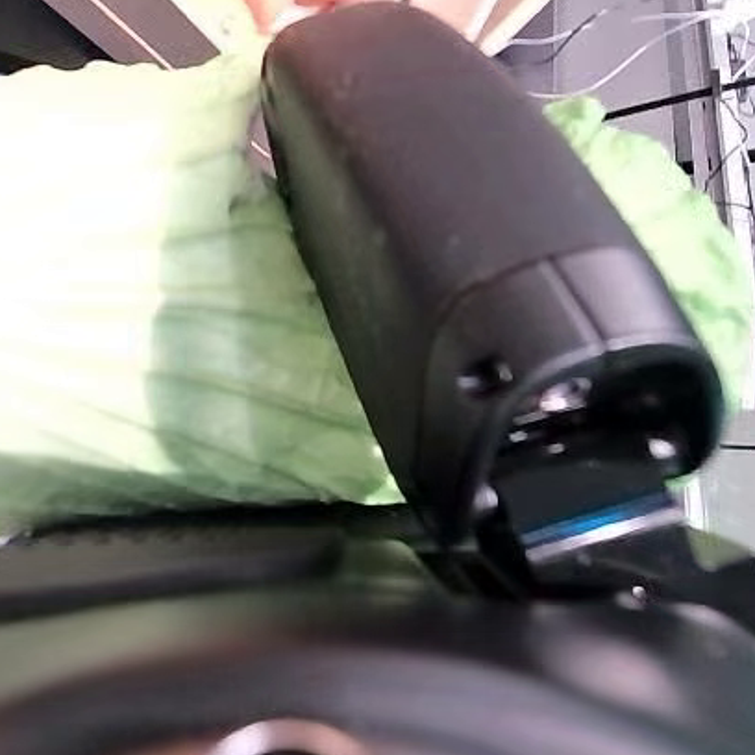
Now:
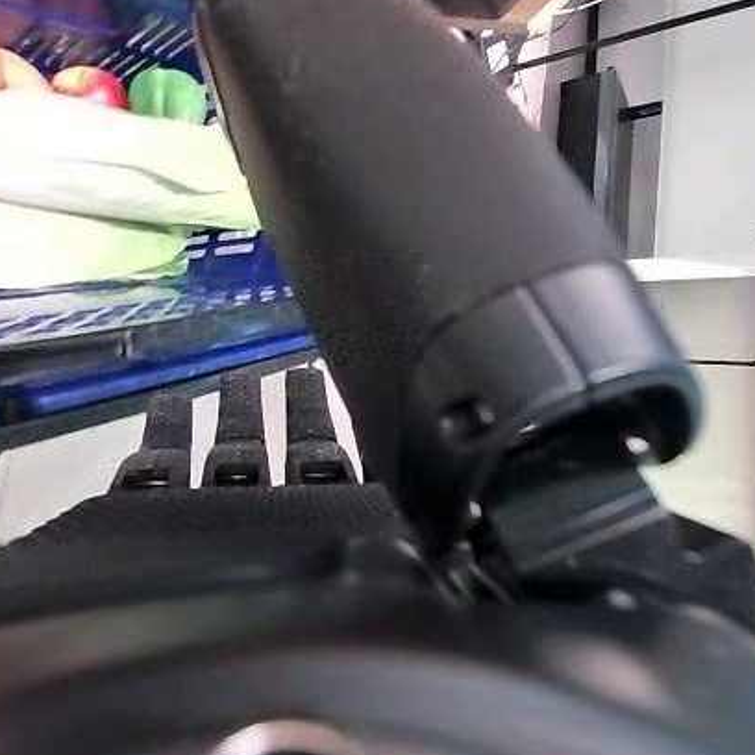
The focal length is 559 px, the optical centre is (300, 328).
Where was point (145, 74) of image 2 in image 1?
out of view
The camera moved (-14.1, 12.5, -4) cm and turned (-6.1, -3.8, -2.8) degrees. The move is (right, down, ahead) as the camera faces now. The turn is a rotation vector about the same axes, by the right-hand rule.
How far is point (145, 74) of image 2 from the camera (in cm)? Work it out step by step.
In image 1: out of view, so can't triangulate
Depth: about 49.4 cm
